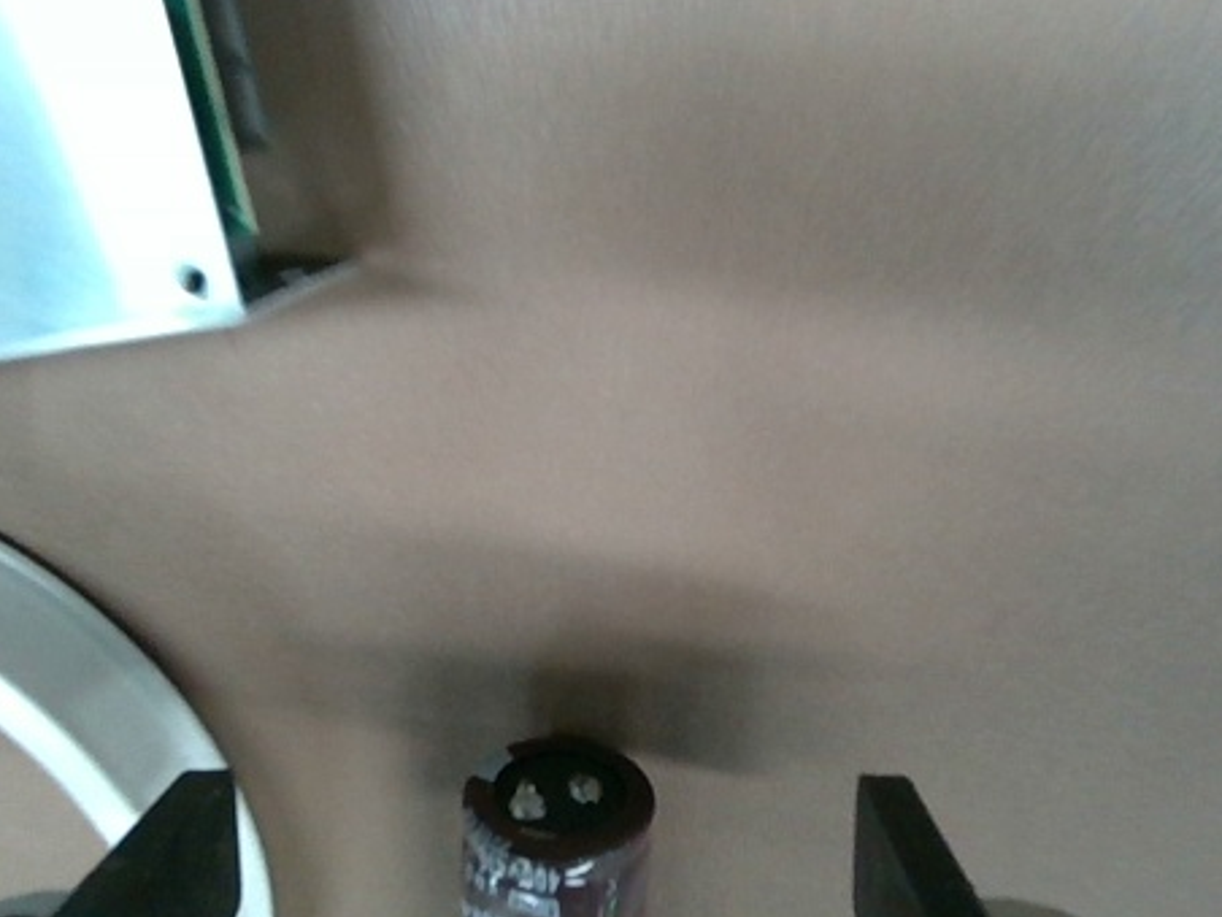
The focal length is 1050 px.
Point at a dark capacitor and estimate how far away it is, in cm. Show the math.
Location: (552, 915)
Endpoints: (460, 904), (644, 904)
Span in pixels = 644 - 460 = 184 px
True span ≈ 2.8 cm
Depth = focal length × true span / span in pixels = 1050 × 2.8 / 184 = 16.0 cm
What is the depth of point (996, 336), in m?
0.15
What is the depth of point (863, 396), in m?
0.15
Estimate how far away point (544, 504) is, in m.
0.16
